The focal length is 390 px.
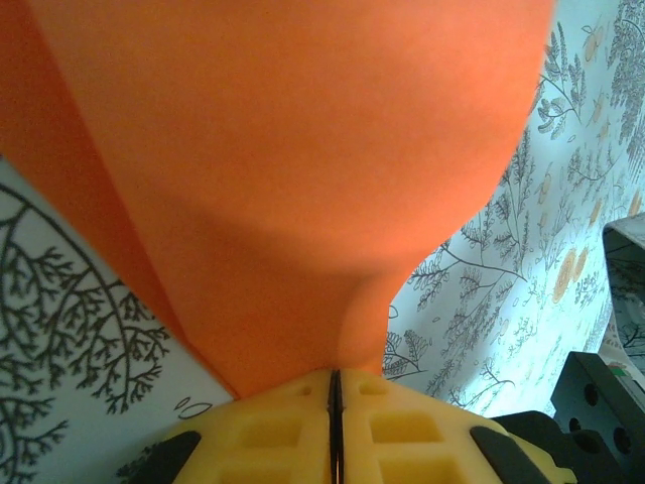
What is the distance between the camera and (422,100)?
0.083m

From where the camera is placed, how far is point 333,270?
0.265ft

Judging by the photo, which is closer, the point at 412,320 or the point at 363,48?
the point at 363,48

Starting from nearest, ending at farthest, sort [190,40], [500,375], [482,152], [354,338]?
[190,40] → [354,338] → [482,152] → [500,375]

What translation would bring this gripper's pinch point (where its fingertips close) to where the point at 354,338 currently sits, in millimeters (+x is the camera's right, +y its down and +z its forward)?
(5, -12, 0)

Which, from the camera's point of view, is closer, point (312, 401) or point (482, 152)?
point (312, 401)

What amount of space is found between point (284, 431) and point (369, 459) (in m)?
0.020

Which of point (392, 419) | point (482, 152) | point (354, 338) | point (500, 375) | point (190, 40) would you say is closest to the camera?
point (190, 40)

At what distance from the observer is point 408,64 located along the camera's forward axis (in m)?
0.076

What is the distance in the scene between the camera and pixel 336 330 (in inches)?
3.46

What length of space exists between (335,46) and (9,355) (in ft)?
0.204

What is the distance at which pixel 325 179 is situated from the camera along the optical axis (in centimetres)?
7.1

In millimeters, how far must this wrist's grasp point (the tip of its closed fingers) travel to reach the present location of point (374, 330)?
17

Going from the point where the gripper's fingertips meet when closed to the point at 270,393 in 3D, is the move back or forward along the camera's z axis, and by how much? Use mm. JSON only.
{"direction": "back", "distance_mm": 17}

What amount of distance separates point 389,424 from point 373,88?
0.061 m

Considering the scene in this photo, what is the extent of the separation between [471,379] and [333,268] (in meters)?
0.126

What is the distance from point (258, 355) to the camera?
7.5 centimetres

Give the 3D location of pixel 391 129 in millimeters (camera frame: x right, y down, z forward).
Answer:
(13, -23, 79)

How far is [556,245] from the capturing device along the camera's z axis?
0.713ft

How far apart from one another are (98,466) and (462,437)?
5.6 cm

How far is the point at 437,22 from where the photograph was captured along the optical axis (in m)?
0.080

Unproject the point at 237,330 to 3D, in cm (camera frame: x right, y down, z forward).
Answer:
(-1.6, 1.6, 7.0)

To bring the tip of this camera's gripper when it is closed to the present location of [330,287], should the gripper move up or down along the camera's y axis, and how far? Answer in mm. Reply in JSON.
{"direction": "up", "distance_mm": 25}

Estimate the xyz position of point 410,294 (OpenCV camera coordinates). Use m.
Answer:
(0.024, 0.015, 0.113)

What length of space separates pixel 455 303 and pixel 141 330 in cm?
10.8

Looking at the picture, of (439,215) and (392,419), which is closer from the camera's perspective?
(392,419)

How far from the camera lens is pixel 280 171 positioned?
6.4 centimetres
